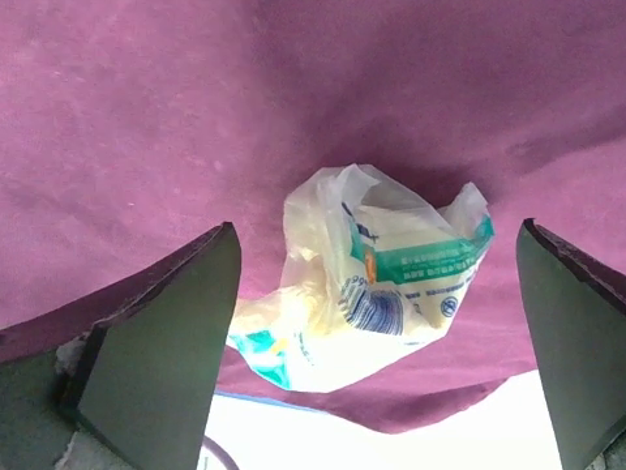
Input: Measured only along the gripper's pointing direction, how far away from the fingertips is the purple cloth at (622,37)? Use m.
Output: 0.017 meters
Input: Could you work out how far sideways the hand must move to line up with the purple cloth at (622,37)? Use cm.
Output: Right by 5.3 centimeters
